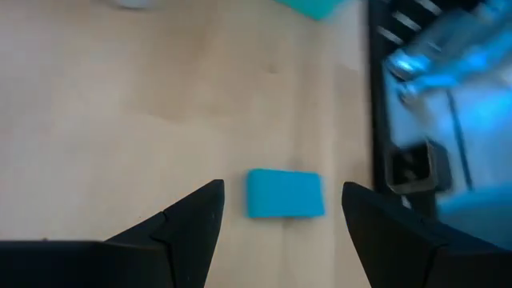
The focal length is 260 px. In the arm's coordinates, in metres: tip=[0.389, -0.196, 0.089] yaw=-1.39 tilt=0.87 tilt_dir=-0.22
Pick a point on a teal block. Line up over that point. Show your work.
Teal block: pixel (285, 194)
Spot straight below the gripper: (218, 222)
Error right in the image ≈ 0.047 m
Error up in the image ≈ 0.023 m
Image right, in the arm's axes = (cos(yaw), sin(yaw)) = (cos(-1.39), sin(-1.39)) = (0.180, -0.984)
Image up, in the arm's axes = (-sin(yaw), cos(yaw)) = (0.984, 0.180)
Move = error right × image right + error up × image up = 0.047 × (0.180, -0.984) + 0.023 × (0.984, 0.180) = (0.031, -0.042) m
New position = tip + move = (0.389, -0.196) + (0.031, -0.042) = (0.420, -0.238) m
Distance to move = √(0.031² + (-0.042)²) = 0.052 m
Lined up before the move (within 0.02 m)? 0.052 ≥ 0.02, so no
